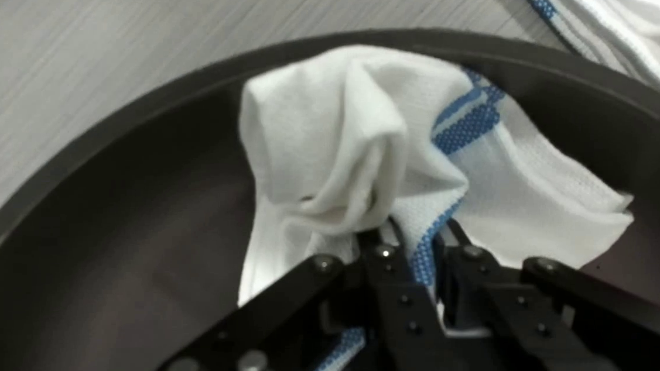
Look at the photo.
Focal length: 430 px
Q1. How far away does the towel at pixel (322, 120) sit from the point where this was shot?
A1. ~5.7 inches

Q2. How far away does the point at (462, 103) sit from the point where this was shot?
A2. ~6.1 inches

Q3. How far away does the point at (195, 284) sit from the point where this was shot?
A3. ~7.2 inches

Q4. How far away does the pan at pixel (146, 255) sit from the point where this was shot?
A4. ~7.1 inches

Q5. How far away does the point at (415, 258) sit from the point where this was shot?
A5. ~5.7 inches

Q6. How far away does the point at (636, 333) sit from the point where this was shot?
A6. ~4.0 inches

